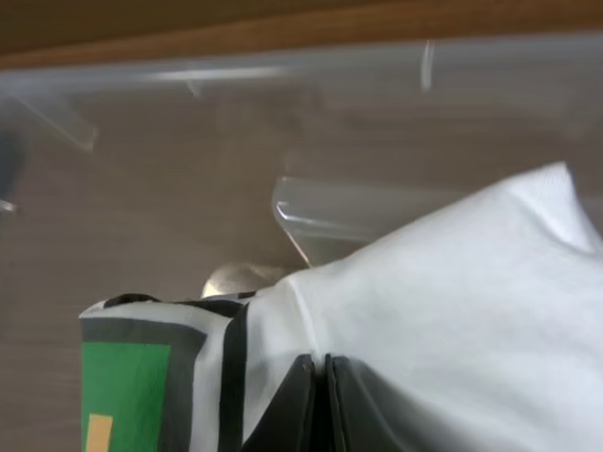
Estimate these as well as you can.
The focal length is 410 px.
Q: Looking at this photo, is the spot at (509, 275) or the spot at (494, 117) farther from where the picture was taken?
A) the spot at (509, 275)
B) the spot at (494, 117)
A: B
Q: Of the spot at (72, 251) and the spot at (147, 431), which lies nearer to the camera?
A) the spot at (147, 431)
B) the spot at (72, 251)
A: A
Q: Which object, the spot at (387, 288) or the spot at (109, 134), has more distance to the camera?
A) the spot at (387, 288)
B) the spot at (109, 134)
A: B
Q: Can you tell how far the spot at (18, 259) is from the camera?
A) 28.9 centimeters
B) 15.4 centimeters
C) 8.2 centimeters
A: A
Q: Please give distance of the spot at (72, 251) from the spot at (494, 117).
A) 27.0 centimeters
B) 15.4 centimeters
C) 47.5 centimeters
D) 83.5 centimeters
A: A
